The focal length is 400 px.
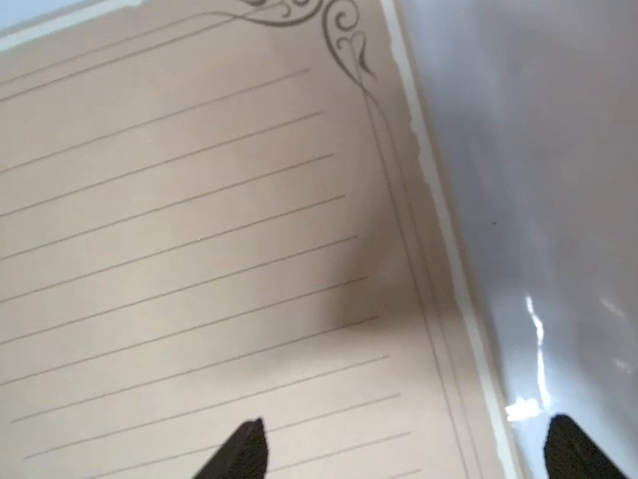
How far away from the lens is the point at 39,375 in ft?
0.491

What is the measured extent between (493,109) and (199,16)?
0.089 meters

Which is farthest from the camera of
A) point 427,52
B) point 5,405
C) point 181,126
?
point 5,405

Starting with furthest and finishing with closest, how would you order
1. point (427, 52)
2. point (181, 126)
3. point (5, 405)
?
point (5, 405) > point (181, 126) > point (427, 52)

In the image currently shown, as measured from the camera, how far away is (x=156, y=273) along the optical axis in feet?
0.446

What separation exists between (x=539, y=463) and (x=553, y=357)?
31 millimetres

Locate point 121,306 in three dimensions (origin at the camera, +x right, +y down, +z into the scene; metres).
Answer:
(-0.059, 0.019, 0.140)

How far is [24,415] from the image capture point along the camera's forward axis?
153 mm

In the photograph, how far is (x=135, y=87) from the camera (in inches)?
5.05

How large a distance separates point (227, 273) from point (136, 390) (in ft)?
0.155

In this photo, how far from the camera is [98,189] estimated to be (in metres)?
0.136

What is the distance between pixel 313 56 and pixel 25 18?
3.35 inches

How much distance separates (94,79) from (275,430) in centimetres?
11.3

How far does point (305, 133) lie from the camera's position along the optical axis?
11.8 cm

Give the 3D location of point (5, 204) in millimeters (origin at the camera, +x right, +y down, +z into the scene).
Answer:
(-93, -11, 143)

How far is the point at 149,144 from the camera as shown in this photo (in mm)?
130

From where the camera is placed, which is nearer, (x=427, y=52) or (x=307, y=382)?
(x=427, y=52)

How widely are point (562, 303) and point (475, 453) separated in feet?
0.165

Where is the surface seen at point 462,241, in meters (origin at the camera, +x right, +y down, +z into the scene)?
(0.043, 0.001, 0.113)

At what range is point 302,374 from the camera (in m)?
0.130

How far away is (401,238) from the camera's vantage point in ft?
0.382

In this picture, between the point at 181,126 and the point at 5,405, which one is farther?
the point at 5,405
